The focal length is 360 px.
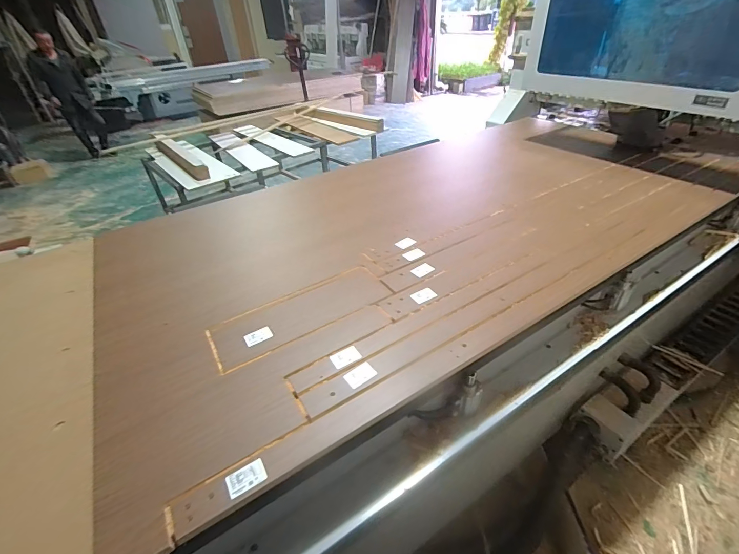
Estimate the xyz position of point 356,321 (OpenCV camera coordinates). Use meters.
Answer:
(-0.031, 0.111, 0.897)

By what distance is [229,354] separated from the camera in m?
0.83

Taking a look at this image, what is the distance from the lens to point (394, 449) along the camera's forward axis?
2.717ft

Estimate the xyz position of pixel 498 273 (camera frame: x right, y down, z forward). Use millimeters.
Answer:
(366, -9, 1015)

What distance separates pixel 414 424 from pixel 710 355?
1576 mm

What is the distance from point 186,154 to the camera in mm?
2317

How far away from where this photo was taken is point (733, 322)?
1.64 m

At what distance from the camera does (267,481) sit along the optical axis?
2.000ft

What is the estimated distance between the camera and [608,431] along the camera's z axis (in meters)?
1.24

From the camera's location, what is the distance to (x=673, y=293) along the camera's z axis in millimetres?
1177

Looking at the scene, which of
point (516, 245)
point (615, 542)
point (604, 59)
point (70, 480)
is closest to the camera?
point (70, 480)

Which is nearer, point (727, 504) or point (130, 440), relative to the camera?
point (130, 440)

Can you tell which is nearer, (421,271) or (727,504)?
(421,271)

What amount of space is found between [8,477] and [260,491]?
588 millimetres

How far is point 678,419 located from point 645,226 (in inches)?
41.17

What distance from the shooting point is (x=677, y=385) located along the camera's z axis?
1.46m

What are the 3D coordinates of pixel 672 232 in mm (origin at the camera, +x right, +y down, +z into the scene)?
(997, -148, 1182)

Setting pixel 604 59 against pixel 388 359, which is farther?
pixel 604 59

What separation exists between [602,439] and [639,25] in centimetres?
154.2

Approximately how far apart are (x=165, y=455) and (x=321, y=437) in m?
0.29

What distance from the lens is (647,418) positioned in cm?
136.7

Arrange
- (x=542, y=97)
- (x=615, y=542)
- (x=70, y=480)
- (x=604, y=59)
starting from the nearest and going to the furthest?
(x=70, y=480)
(x=615, y=542)
(x=604, y=59)
(x=542, y=97)

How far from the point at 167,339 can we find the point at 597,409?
141.7 cm
